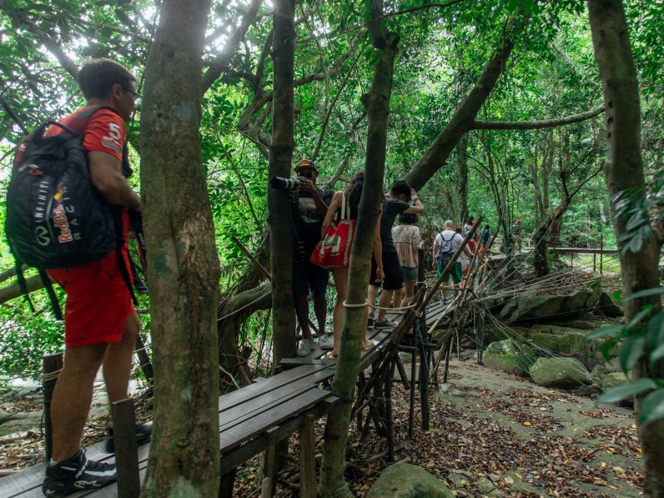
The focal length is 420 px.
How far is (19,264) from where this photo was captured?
179 cm

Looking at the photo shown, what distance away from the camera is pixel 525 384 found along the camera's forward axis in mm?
7440

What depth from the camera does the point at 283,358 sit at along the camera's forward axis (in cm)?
369

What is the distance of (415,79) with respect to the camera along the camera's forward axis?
31.2 ft

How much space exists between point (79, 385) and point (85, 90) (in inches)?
52.3

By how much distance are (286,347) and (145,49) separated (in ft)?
10.0

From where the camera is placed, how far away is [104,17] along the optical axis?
394cm

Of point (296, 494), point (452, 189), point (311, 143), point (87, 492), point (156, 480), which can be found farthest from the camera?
point (452, 189)

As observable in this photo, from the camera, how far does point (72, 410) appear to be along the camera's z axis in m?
1.74

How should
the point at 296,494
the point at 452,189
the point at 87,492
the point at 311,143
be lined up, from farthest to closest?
the point at 452,189
the point at 311,143
the point at 296,494
the point at 87,492

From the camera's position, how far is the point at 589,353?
28.8 feet

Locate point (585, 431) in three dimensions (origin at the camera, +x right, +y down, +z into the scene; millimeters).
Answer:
(3346, 2415, 5515)

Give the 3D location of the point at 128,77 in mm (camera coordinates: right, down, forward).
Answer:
(-964, -816, 1986)

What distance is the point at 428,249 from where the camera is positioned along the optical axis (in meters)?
12.2

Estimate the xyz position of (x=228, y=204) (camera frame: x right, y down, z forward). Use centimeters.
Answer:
(-158, -68, 642)

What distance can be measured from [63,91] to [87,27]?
3.52 ft

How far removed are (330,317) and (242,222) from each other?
133 inches

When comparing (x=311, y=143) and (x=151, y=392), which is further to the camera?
(x=311, y=143)

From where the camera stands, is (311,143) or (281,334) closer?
(281,334)

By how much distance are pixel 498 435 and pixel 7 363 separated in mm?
6802

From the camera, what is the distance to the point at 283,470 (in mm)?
3794

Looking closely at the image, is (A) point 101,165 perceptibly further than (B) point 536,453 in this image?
No

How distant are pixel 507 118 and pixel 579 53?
4.25 metres
